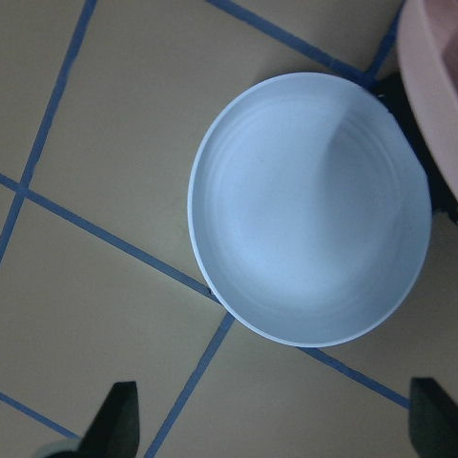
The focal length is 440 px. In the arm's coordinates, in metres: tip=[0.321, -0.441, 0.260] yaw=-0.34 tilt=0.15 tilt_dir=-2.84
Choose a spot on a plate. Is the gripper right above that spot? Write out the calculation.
Plate: at (308, 205)
Where the gripper would land: (283, 245)
Gap right in the picture: about 0.020 m
Gap up in the picture: about 0.034 m
Picture right, in the arm's axes = (cos(yaw), sin(yaw)) = (cos(-0.34), sin(-0.34)) = (0.943, -0.333)
Picture up, in the arm's axes = (-sin(yaw), cos(yaw)) = (0.333, 0.943)
Move = gap right * picture right + gap up * picture up = 0.020 * (0.943, -0.333) + 0.034 * (0.333, 0.943) = (0.030, 0.025) m
Target = tip + move = (0.321, -0.441) + (0.030, 0.025) = (0.351, -0.416) m
Length of the move = sqrt(0.030^2 + 0.025^2) = 0.039 m
Lined up (within 0.02 m)? 0.039 >= 0.02, so no
